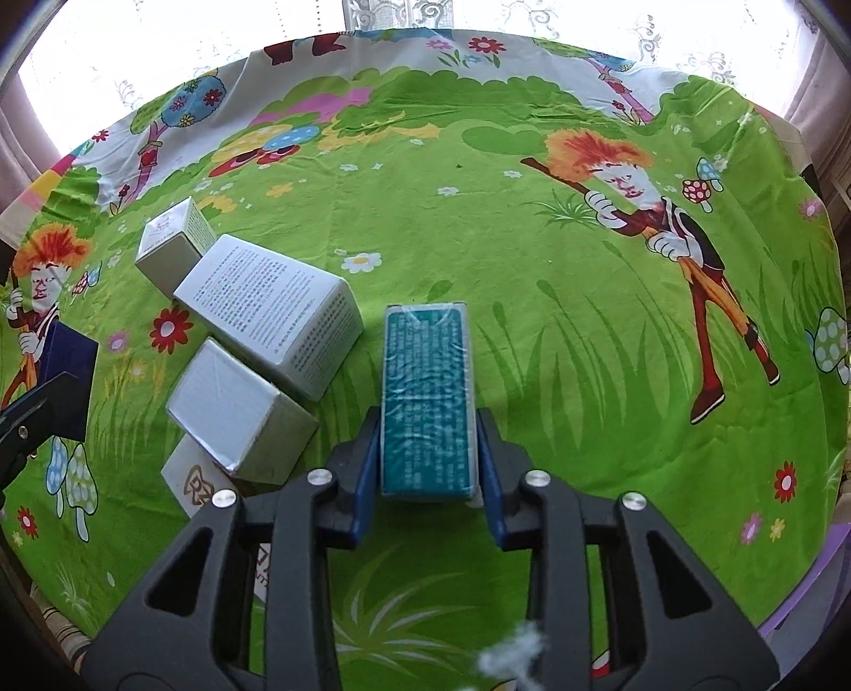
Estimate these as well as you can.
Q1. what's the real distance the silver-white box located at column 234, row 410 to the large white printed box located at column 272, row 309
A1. 1.5 inches

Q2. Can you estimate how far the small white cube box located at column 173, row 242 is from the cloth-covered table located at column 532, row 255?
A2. 7.8 inches

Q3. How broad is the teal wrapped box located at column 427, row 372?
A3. 1.2 inches

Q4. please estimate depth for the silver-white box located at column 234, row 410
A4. 3.5 inches

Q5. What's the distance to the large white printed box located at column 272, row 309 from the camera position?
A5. 4.3 inches

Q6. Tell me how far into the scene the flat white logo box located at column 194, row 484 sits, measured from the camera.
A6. 3.8 inches

